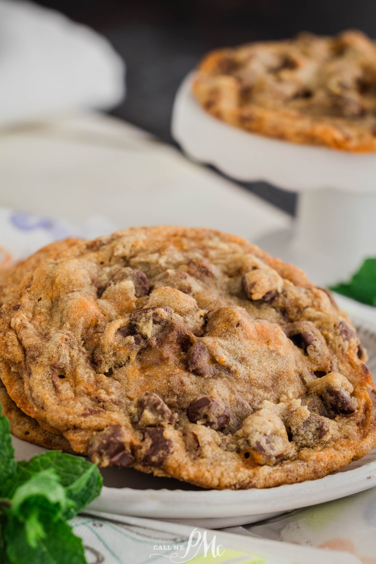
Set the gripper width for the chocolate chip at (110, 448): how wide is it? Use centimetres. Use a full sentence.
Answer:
From the image, the width of the chocolate chip at (110, 448) is estimated at 1.0 cm.
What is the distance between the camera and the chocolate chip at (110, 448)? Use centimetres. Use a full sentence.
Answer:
In camera coordinates, the chocolate chip at (110, 448) has a depth of 21.3 cm.
